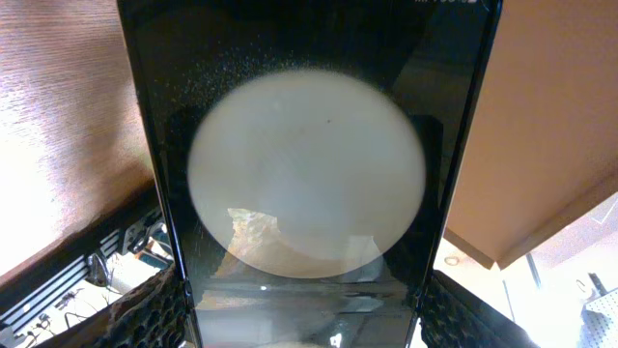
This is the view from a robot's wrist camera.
Query: is the surface at column 95, row 119 more distant from the lens than the surface at column 345, row 105
Result: Yes
Query: How far off is the surface at column 221, row 152 from whoever took this picture? Use cm. Roughly is fine. Tell me briefly.
Result: About 8 cm.
Query: what is distance of the surface at column 485, row 45 to the camera
Use cm. Roughly is fine. Tell me briefly.
Result: About 7 cm.
Query: From the camera, how far is the surface at column 510, row 58? Use cm. Roughly is fine. Tell me briefly.
Result: About 69 cm from the camera.
